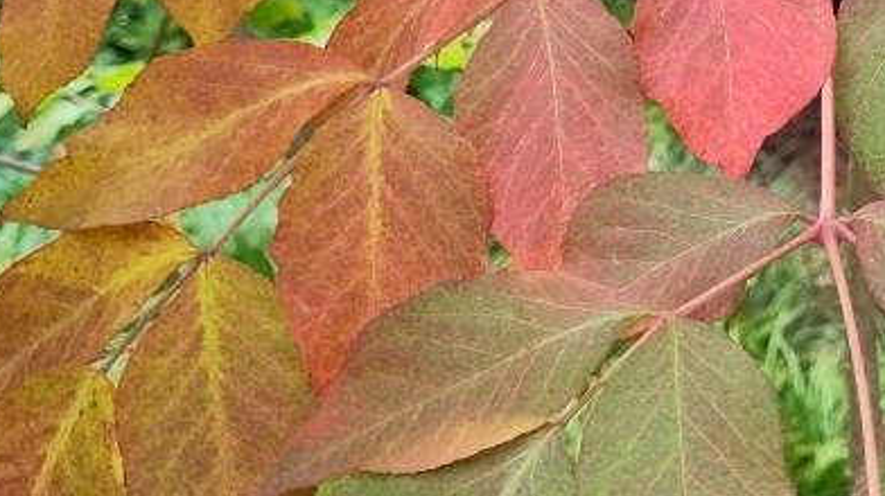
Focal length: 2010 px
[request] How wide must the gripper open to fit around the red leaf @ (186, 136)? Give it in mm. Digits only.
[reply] 35
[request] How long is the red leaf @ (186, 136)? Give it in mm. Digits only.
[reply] 88
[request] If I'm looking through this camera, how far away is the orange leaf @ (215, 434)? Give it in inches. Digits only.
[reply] 18.1
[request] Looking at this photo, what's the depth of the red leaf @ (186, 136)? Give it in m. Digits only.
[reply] 0.477
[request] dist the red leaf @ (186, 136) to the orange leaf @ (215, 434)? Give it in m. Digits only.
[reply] 0.071
